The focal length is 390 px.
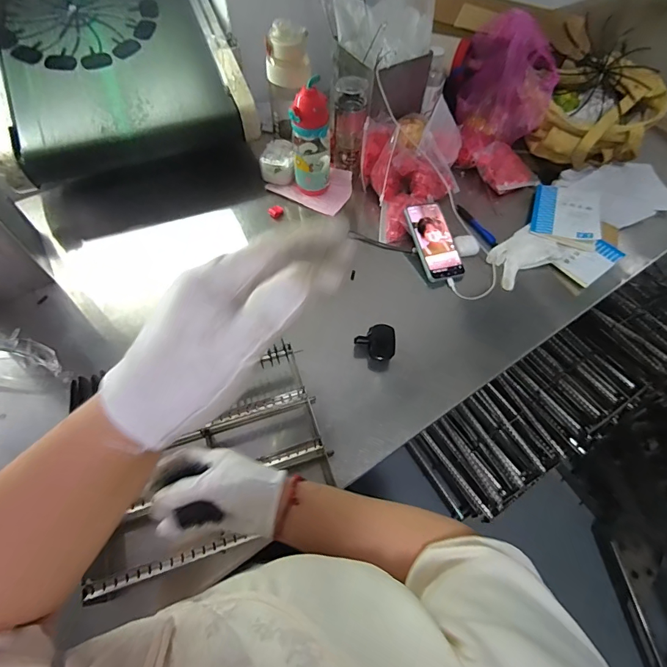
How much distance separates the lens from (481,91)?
0.885 m

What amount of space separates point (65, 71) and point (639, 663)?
2.050 m

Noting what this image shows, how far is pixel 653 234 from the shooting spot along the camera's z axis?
3.416 ft

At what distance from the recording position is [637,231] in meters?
1.067

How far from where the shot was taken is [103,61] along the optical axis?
809 millimetres

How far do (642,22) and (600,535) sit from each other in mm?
1752

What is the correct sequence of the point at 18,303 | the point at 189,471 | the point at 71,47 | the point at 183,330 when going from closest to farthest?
the point at 183,330 < the point at 189,471 < the point at 18,303 < the point at 71,47

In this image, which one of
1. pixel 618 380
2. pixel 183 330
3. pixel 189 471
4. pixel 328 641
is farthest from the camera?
pixel 618 380

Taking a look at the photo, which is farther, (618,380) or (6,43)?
(618,380)

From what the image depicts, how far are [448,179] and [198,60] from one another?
0.583 metres

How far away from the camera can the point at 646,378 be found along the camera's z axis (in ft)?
3.563

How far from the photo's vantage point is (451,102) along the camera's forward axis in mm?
893

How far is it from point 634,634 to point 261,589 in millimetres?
1404

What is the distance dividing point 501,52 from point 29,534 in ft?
3.580

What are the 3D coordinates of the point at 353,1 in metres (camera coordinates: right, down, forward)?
(0.039, -0.650, 0.770)

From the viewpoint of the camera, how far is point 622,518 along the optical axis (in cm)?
117.8

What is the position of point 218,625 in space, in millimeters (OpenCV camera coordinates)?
(-77, 194, 262)

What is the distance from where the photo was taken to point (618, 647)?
3.785 feet

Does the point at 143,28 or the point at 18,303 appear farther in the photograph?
the point at 143,28

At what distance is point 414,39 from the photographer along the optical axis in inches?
30.44

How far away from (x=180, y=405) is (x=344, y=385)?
1021mm

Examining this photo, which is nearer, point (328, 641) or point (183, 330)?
point (183, 330)

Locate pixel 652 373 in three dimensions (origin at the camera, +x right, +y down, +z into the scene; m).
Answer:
(0.882, 0.111, 1.087)
